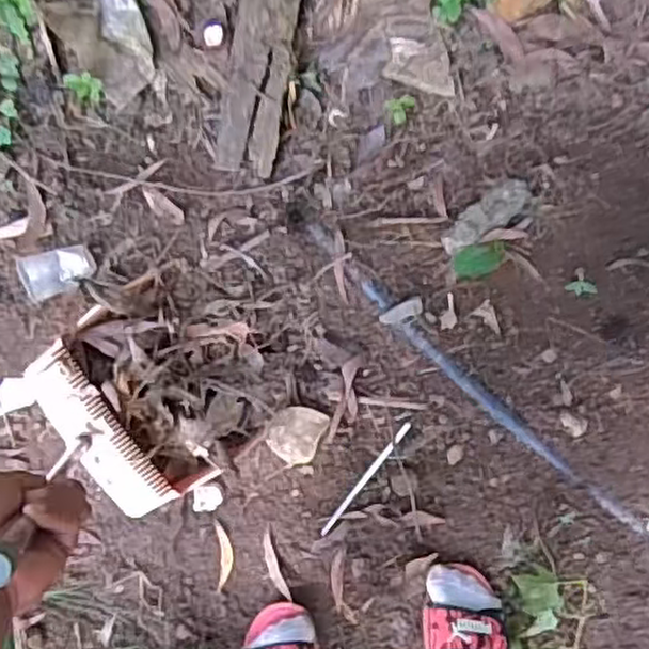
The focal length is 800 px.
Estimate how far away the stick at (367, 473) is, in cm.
114.6
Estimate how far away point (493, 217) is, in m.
1.115
